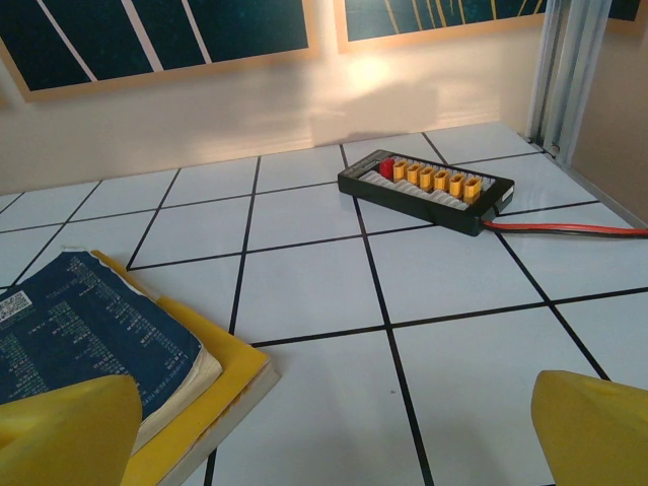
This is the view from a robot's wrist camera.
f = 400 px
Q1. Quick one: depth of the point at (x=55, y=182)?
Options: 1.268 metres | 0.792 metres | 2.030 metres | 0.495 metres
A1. 0.495 metres

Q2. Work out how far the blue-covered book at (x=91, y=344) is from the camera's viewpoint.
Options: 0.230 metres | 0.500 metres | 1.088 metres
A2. 0.230 metres

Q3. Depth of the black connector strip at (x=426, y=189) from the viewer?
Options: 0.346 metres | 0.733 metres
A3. 0.346 metres

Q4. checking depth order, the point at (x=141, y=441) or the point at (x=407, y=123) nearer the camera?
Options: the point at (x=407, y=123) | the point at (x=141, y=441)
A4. the point at (x=141, y=441)

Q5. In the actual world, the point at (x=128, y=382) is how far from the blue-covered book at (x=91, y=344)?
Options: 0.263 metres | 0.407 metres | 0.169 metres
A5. 0.169 metres

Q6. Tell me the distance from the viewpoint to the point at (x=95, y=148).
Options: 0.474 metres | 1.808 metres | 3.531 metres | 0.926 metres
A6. 0.474 metres

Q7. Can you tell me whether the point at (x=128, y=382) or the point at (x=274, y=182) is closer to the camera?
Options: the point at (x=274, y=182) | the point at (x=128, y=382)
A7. the point at (x=128, y=382)

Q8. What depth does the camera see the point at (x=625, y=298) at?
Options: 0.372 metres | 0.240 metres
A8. 0.240 metres

